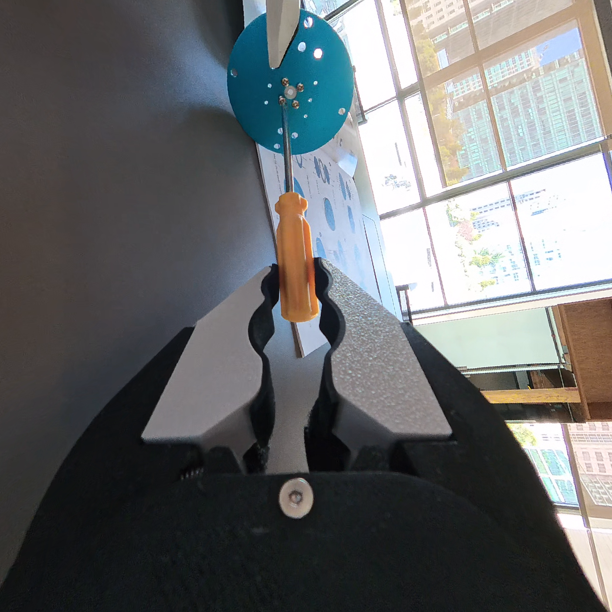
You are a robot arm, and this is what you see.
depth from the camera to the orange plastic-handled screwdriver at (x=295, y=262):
0.14m
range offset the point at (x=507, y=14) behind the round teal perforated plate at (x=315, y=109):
2.52m
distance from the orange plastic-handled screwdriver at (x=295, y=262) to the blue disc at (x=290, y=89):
0.12m
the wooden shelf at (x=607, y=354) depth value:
2.57m
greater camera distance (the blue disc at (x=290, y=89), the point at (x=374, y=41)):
the point at (x=374, y=41)
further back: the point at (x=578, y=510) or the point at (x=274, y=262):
the point at (x=578, y=510)
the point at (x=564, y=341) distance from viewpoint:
2.60m
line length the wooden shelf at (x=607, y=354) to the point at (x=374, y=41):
3.90m
